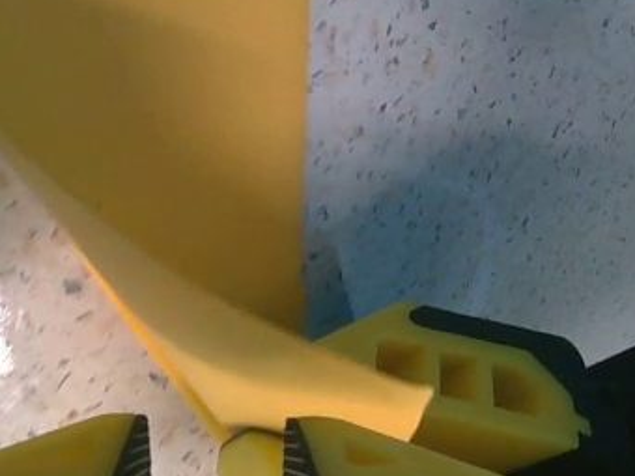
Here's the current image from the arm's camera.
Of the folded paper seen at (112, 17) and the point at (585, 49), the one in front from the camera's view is the folded paper seen at (112, 17).
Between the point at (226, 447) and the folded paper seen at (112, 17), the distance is 3.2 in.
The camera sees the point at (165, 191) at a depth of 4.8 in.
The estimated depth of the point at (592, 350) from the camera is 15.1 in.
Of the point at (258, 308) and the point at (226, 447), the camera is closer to the point at (226, 447).
